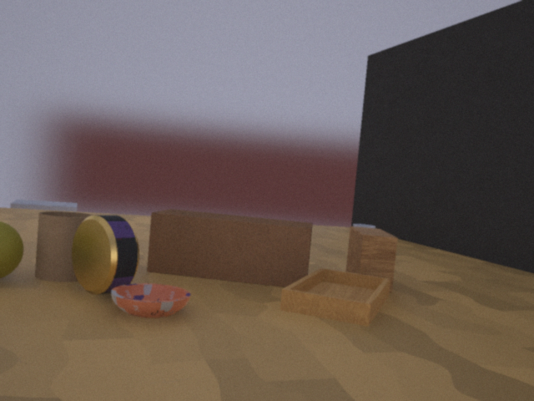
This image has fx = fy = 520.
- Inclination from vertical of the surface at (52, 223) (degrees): 0
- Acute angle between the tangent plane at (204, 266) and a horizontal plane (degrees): 90
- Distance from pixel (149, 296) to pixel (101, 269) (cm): 5.8
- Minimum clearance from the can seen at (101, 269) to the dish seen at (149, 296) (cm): 1.1
